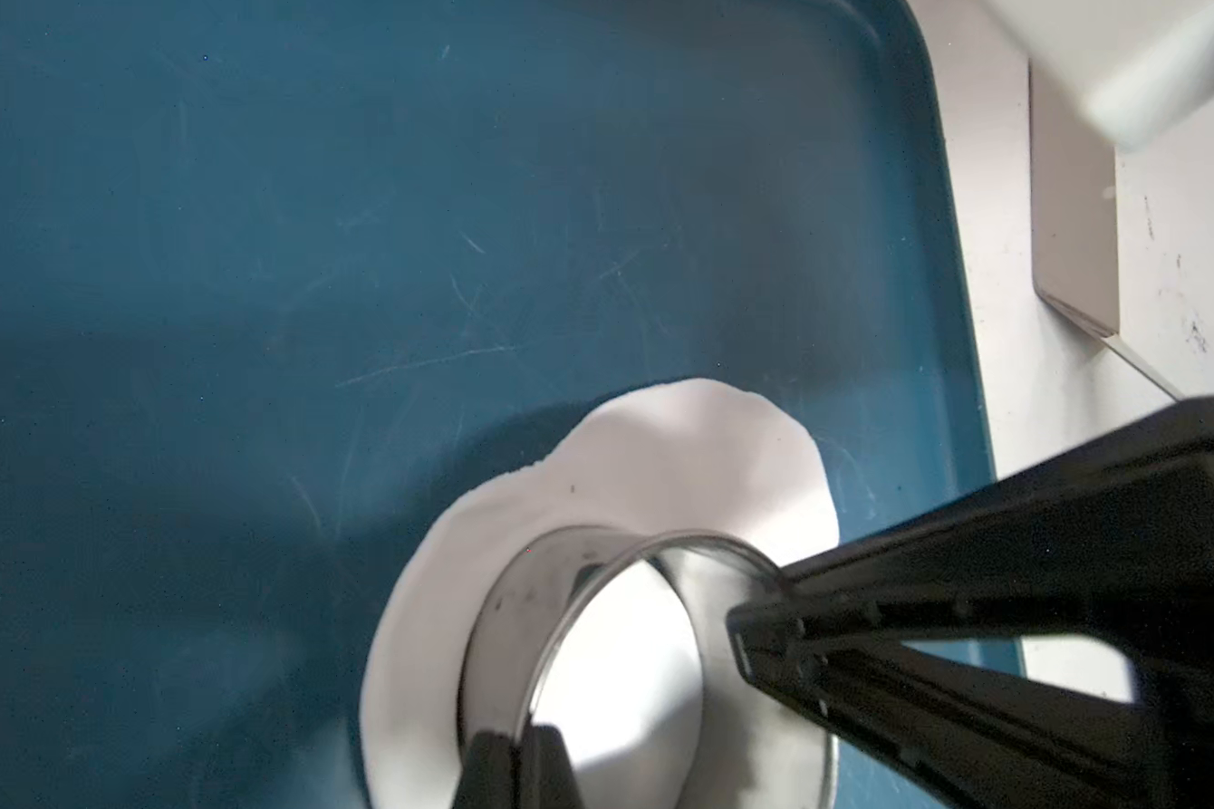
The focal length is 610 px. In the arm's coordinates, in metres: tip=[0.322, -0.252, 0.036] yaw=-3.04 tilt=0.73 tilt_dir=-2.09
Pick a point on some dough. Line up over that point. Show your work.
Dough: at (686, 455)
Going straight down, the gripper lands at: (492, 722)
Error right in the image: about 0.052 m
Error up in the image: about 0.045 m
Image right, in the arm's axes = (cos(yaw), sin(yaw)) = (cos(-3.04), sin(-3.04)) = (-0.995, -0.101)
Image up, in the arm's axes = (-sin(yaw), cos(yaw)) = (0.101, -0.995)
Move = error right * image right + error up * image up = 0.052 * (-0.995, -0.101) + 0.045 * (0.101, -0.995) = (-0.047, -0.050) m
Goal = tip + move = (0.322, -0.252) + (-0.047, -0.050) = (0.275, -0.302) m
Distance to move = sqrt((-0.047)^2 + (-0.050)^2) = 0.069 m
Lined up before moving (within 0.02 m)? 0.069 >= 0.02, so no
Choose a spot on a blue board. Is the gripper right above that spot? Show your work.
Blue board: at (257, 187)
Going straight down, the gripper lands at: (492, 722)
Error right in the image: about -0.040 m
Error up in the image: about 0.088 m
Image right, in the arm's axes = (cos(yaw), sin(yaw)) = (cos(-3.04), sin(-3.04)) = (-0.995, -0.101)
Image up, in the arm's axes = (-sin(yaw), cos(yaw)) = (0.101, -0.995)
Move = error right * image right + error up * image up = -0.040 * (-0.995, -0.101) + 0.088 * (0.101, -0.995) = (0.049, -0.084) m
Goal = tip + move = (0.322, -0.252) + (0.049, -0.084) = (0.371, -0.336) m
Distance to move = sqrt(0.049^2 + (-0.084)^2) = 0.097 m
Lined up (within 0.02 m)? 0.097 >= 0.02, so no
